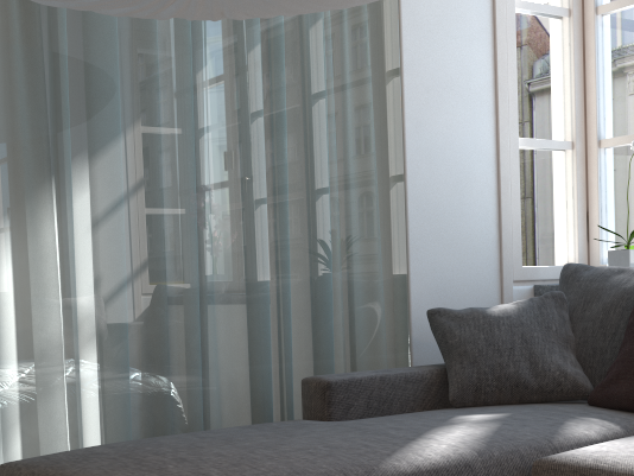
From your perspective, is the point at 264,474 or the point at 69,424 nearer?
the point at 264,474

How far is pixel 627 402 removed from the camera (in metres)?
2.95

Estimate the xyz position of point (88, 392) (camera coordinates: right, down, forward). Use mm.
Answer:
(-673, 456, 3098)

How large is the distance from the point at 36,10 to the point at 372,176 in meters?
1.24

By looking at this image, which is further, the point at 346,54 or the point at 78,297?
the point at 346,54

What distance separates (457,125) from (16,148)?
1.65 meters

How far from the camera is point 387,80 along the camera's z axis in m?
3.78

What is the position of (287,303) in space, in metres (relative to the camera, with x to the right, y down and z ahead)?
(-0.10, 0.22, 3.50)

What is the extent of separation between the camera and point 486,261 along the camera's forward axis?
399cm

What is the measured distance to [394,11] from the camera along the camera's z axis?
3814mm

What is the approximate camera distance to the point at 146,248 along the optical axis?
10.6 feet

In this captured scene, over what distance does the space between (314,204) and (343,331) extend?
0.45 metres

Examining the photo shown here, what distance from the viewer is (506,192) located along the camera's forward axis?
406cm

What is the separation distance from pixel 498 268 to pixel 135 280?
4.89ft

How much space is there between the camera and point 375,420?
9.84ft

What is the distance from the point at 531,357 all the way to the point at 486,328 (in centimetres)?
18

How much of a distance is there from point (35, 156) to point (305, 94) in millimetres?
956

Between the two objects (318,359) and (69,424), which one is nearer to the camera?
(69,424)

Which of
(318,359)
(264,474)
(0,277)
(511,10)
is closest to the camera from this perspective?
(264,474)

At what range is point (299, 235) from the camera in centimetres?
354

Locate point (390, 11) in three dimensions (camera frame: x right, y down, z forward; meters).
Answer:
(0.26, -0.79, 3.80)

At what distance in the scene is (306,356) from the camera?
3524 mm

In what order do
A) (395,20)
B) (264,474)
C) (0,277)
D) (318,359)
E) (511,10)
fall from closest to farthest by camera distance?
(264,474), (0,277), (318,359), (395,20), (511,10)
